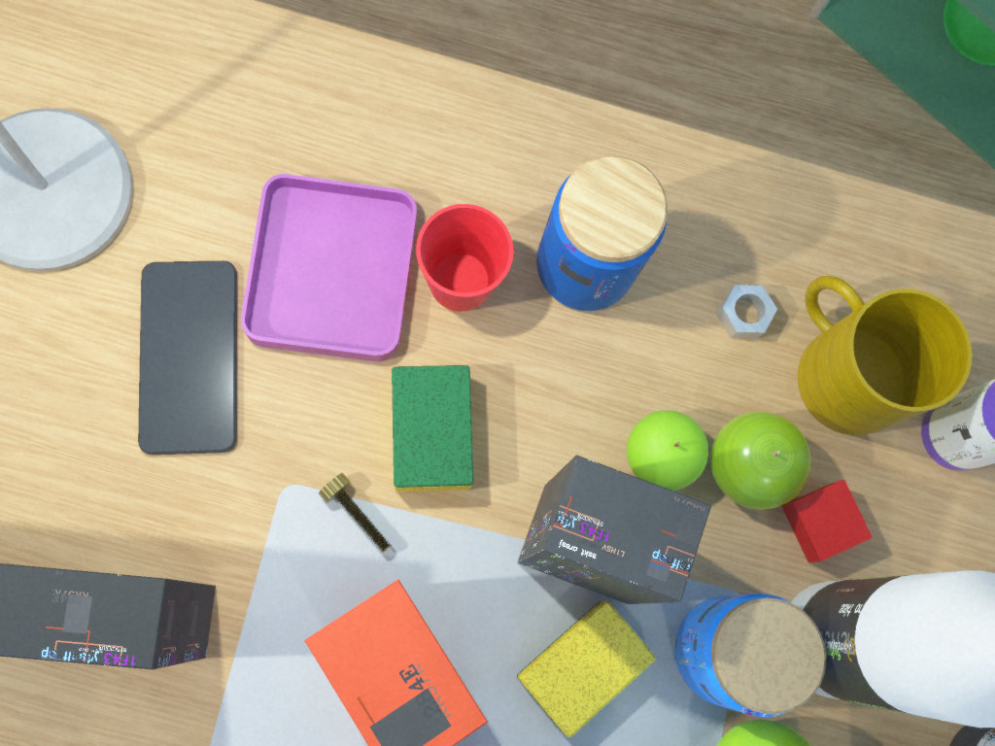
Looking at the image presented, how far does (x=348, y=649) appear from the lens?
2.244 feet

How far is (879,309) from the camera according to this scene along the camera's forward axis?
87.8 cm

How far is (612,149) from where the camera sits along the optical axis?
0.961 metres

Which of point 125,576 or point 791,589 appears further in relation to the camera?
point 791,589

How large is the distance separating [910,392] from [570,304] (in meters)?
0.277

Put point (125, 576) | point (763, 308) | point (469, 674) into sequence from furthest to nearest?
point (763, 308)
point (469, 674)
point (125, 576)

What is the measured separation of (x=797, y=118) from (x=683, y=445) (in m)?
1.194

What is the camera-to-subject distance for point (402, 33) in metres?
1.877

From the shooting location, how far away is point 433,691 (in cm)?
68.3

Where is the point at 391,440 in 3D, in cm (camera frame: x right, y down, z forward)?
(-8.2, 5.2, 89.9)

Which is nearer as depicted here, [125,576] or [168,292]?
[125,576]

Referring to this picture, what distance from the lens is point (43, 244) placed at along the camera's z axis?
892mm

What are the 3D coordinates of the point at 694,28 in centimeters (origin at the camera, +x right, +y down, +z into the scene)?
(32.5, -56.9, 191.6)

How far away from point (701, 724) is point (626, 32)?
4.340 ft

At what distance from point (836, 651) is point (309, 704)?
1.238 feet

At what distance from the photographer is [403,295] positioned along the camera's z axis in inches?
35.38

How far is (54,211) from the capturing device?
89.8 centimetres
